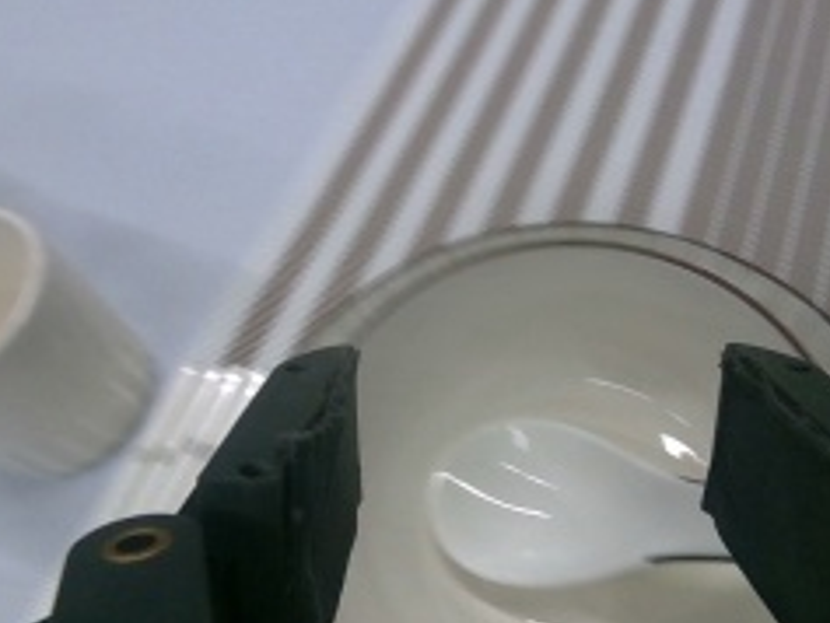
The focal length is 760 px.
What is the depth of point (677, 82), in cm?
30.6
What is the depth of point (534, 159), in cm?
29.6
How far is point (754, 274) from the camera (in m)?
0.218
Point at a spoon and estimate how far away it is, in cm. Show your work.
Position in the image: (558, 512)
Edges: (560, 426), (586, 581)
Size in the image = √((586 - 560)² + (581 - 426)²) = 157 px
Actual size ≈ 4.0 cm
Distance from the camera = focal length × actual size / size in the image = 760 × 4.0 / 157 = 19.4 cm
